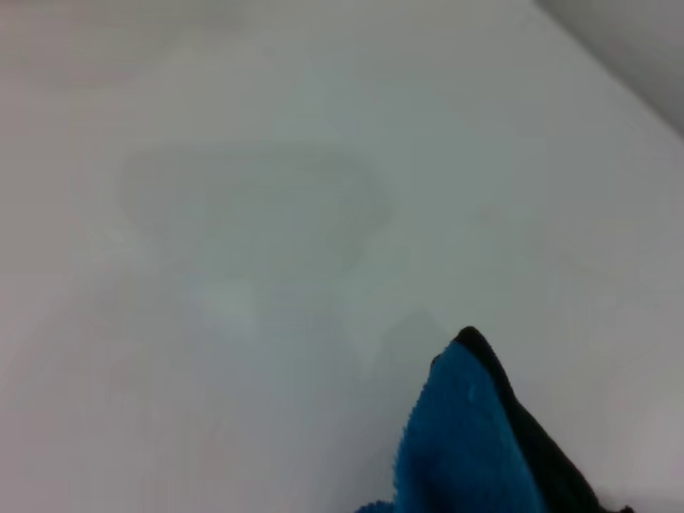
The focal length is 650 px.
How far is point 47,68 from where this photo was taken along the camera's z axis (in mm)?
269

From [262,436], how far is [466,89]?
188mm

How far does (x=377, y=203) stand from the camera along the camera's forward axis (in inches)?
10.53

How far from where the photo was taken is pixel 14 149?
0.250 metres

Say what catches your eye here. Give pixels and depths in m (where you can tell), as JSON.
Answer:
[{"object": "blue rag", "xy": [470, 438]}, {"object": "table", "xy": [513, 160], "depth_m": 0.293}]

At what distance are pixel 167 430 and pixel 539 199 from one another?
0.180 metres

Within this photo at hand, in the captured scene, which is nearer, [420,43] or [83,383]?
[83,383]

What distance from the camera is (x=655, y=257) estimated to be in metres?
0.280

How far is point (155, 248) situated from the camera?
0.239 meters

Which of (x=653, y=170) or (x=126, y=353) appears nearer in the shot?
(x=126, y=353)

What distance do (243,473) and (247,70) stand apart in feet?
0.568

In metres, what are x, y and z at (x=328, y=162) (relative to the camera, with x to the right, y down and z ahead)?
(-0.009, -0.040, 0.273)

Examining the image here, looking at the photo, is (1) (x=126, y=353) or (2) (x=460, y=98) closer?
(1) (x=126, y=353)

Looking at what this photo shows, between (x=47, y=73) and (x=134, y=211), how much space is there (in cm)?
7.6

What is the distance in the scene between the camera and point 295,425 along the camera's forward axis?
0.712 ft

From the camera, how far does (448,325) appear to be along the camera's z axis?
24.5 cm

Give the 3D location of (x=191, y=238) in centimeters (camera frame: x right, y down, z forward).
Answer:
(-5.9, -0.7, 24.4)

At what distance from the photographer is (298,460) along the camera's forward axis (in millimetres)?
212
